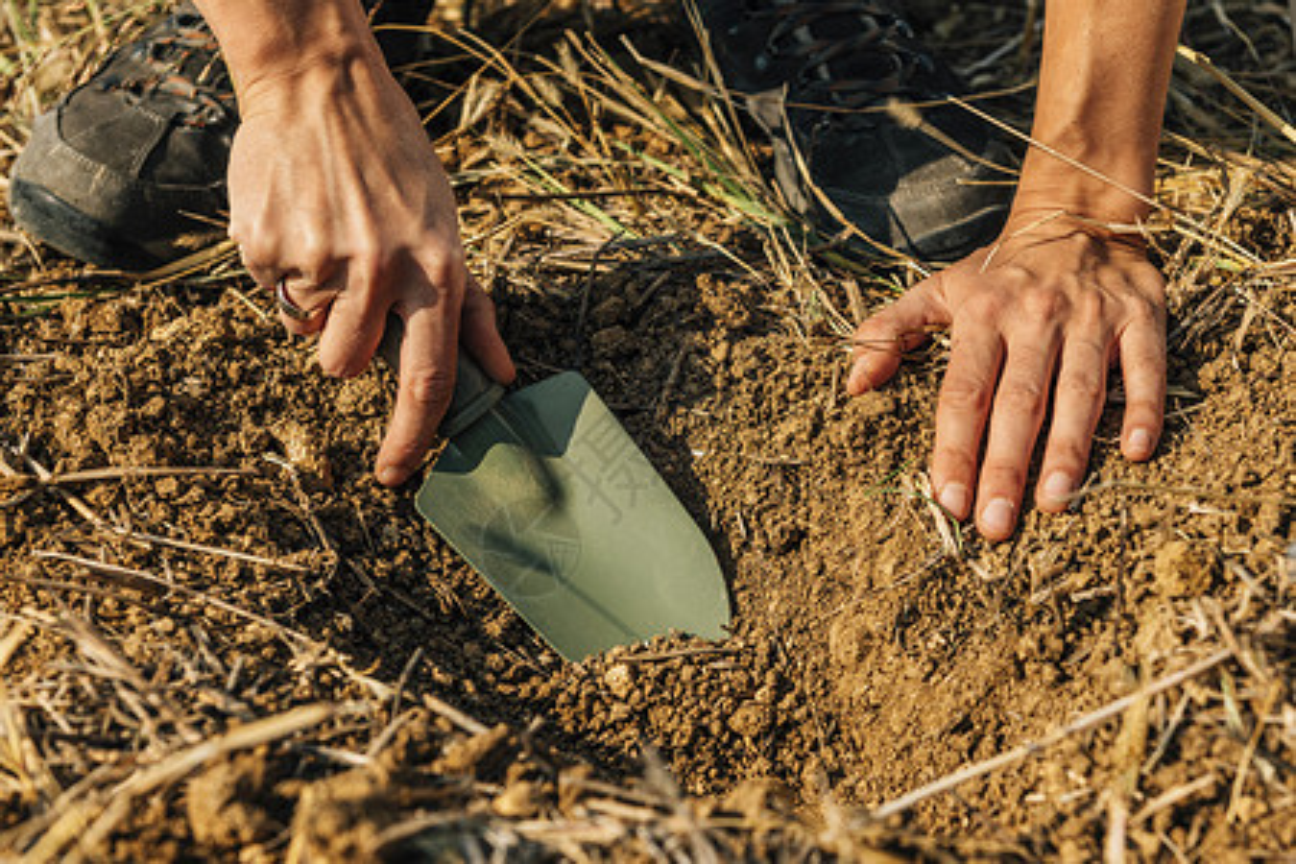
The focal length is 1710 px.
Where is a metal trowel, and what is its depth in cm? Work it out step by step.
Position in the image: (565, 516)
Edges: (384, 341), (721, 637)
Size in pixels = √((721 - 384)² + (637 - 341)²) = 449 px
Physical size ≈ 19.0 cm
Distance from the camera = focal length · physical size / size in pixels = 1710 · 19.0 / 449 = 72.4 cm
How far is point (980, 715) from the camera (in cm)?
65.3
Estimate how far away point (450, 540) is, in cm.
71.2
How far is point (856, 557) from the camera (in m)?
0.700
